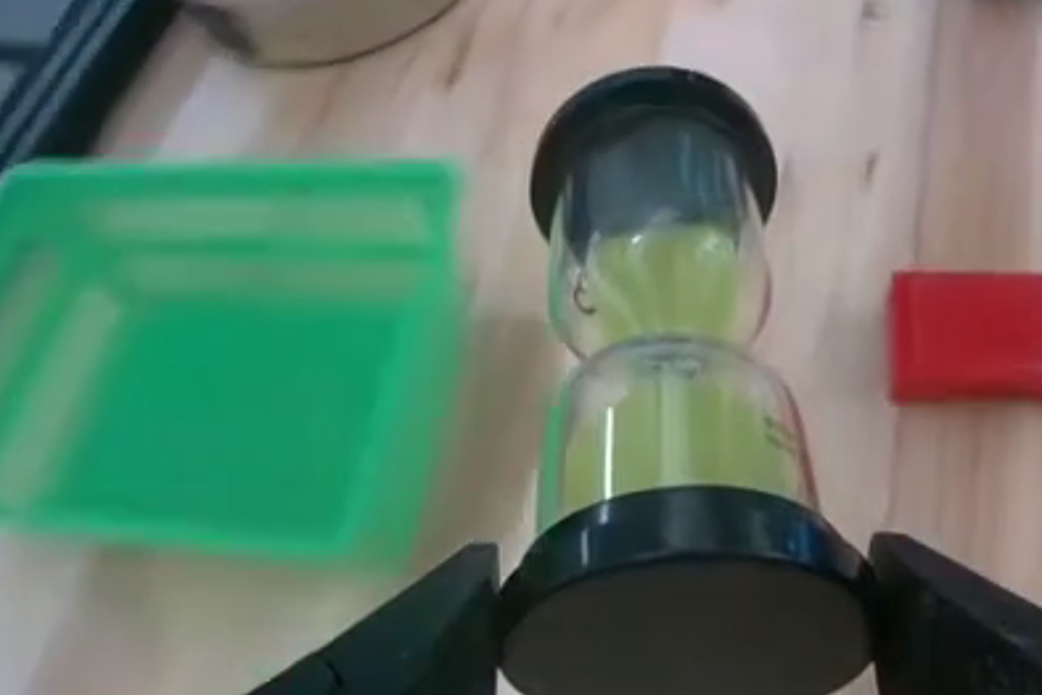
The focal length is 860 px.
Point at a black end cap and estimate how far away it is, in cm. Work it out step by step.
Position in the image: (681, 619)
Endpoints: (501, 607), (866, 607)
Size in pixels = 866 − 501 = 365 px
Physical size ≈ 4.0 cm
Depth = focal length × physical size / size in pixels = 860 × 4.0 / 365 = 9.4 cm
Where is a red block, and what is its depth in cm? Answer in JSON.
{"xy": [998, 334], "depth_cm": 22.9}
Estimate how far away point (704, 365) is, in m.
0.105
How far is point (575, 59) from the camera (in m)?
0.327
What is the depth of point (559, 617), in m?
0.091
